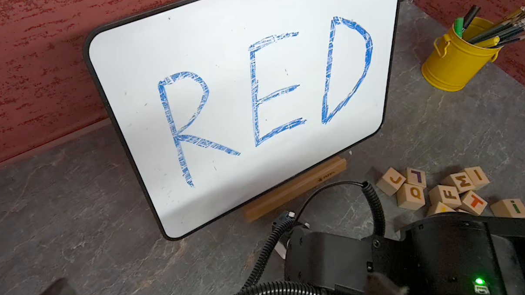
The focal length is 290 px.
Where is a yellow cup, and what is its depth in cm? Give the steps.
Pixel: (456, 60)
Edges: (444, 34), (477, 71)
Apparent size = sqrt((477 - 444)^2 + (71 - 34)^2) = 50 px
Real size ≈ 9.7 cm
Depth = focal length * real size / apparent size = 290 * 9.7 / 50 = 56.3 cm
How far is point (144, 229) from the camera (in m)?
0.491
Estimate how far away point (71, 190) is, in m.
0.528
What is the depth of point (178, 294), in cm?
44.0
